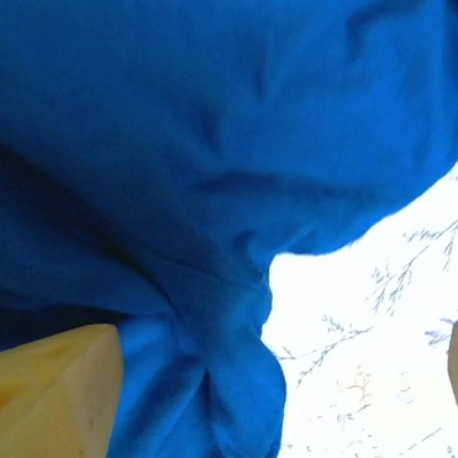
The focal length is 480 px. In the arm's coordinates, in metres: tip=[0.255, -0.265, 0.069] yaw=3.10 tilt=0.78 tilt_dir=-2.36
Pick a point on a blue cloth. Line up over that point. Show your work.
Blue cloth: at (137, 104)
Going straight down, the gripper lands at: (203, 310)
Offset right in the picture ≈ -0.014 m
Offset up in the picture ≈ 0.055 m
Picture right, in the arm's axes = (cos(yaw), sin(yaw)) = (cos(3.10), sin(3.10)) = (-0.999, 0.042)
Picture up, in the arm's axes = (-sin(yaw), cos(yaw)) = (-0.042, -0.999)
Move = offset right × picture right + offset up × picture up = -0.014 × (-0.999, 0.042) + 0.055 × (-0.042, -0.999) = (0.012, -0.056) m
Goal = tip + move = (0.255, -0.265) + (0.012, -0.056) = (0.267, -0.321) m
Distance to move = √(0.012² + (-0.056)²) = 0.057 m
Lined up to begin with (within 0.02 m)? 0.057 ≥ 0.02, so no
